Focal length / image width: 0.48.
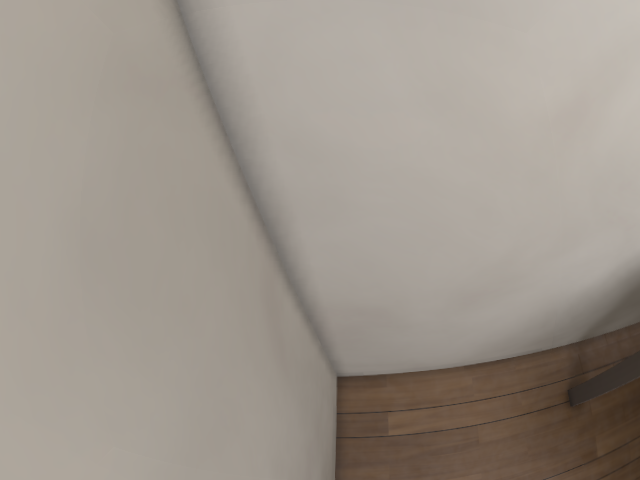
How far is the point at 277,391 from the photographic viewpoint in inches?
15.10

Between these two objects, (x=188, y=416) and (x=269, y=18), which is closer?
(x=188, y=416)

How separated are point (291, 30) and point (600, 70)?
1.061ft

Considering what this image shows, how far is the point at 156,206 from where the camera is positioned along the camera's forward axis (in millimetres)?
180

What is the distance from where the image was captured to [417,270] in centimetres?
48.2

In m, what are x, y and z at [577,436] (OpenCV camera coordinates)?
(0.945, 0.721, 0.668)

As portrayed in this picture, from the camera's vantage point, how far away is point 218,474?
0.198 metres

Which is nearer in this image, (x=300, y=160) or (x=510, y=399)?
(x=300, y=160)

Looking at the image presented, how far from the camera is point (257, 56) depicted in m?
0.232

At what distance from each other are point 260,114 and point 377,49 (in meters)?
0.127

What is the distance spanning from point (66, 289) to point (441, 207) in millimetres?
384

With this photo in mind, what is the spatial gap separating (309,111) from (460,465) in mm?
1101

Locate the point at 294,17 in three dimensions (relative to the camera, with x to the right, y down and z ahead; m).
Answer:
(-0.021, -0.182, 0.204)

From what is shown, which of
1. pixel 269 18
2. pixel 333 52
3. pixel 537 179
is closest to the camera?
pixel 269 18

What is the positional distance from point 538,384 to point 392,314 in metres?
0.801

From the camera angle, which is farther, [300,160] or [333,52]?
[300,160]

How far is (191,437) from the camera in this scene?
0.178 metres

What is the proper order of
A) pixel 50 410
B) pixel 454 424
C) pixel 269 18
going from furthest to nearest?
pixel 454 424 → pixel 269 18 → pixel 50 410

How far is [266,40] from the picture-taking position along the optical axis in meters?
0.220

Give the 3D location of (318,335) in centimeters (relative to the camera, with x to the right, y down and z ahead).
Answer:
(-0.4, 23.0, 71.2)

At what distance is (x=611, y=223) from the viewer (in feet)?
1.203

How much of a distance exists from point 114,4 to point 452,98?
0.945 ft

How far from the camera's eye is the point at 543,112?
247 millimetres
